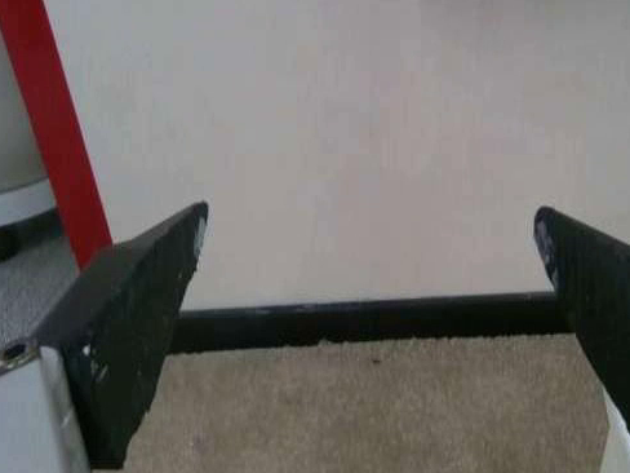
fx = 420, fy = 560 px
Q: Please verify whether the lens is less than 23 centimetres from pixel (448, 380).
A: no
Q: Not the pixel distance, the real one: how far is pixel (368, 231) from pixel (448, 380)? Use a full sentence.
A: The 3D distance between pixel (368, 231) and pixel (448, 380) comes to 18.0 centimetres.
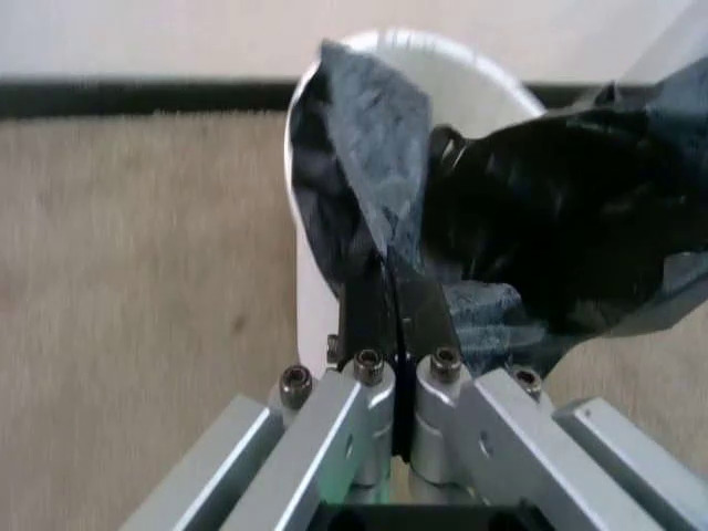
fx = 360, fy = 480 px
Q: Please verify whether the lens is less than 100 centimetres from pixel (236, 274).
A: yes
Q: Not the pixel distance, the real one: how far is pixel (122, 389) from pixel (173, 160)? Use a full sentence.
A: The 3D distance between pixel (122, 389) and pixel (173, 160) comes to 27.9 centimetres.
